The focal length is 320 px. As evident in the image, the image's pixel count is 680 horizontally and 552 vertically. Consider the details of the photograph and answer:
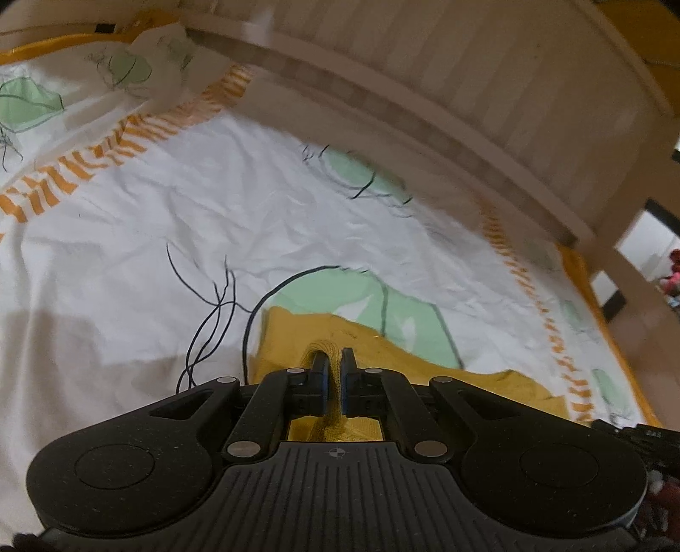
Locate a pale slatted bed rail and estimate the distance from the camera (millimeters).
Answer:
(425, 85), 799 millimeters

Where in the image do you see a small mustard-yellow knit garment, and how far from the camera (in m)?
[383, 353], 0.284 m

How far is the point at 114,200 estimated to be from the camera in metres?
0.256

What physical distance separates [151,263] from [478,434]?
25.6 cm

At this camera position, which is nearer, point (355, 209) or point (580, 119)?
point (355, 209)

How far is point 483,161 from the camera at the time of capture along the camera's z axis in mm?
911

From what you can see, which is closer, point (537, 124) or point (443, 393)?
point (443, 393)

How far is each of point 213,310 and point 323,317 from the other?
3.92 inches

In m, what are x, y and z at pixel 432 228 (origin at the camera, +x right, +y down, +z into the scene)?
(0.184, -0.104, 0.577)

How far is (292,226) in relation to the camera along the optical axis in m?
0.370

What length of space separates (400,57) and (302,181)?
63.0cm

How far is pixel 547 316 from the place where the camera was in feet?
1.811

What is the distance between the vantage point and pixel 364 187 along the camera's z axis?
0.566 meters

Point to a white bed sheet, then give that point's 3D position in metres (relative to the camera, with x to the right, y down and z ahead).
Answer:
[128,263], at (-0.168, -0.016, 0.217)

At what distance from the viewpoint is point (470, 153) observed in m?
0.903

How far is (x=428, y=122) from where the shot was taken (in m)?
0.840

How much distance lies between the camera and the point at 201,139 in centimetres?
43.4

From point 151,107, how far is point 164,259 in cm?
38.9

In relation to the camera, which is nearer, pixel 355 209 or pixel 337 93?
pixel 355 209

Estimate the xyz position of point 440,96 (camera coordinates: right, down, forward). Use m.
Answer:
(0.325, -0.575, 0.813)
